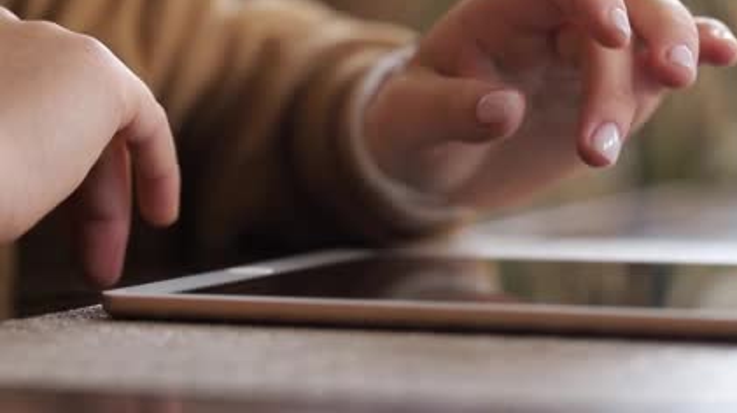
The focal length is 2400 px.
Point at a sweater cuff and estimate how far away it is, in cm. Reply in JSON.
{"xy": [368, 167], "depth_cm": 84.9}
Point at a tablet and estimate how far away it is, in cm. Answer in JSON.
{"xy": [594, 300], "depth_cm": 61.5}
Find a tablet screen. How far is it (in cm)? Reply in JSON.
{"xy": [601, 282], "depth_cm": 65.3}
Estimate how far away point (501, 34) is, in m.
0.775
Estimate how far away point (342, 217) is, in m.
0.867
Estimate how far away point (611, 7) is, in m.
0.694
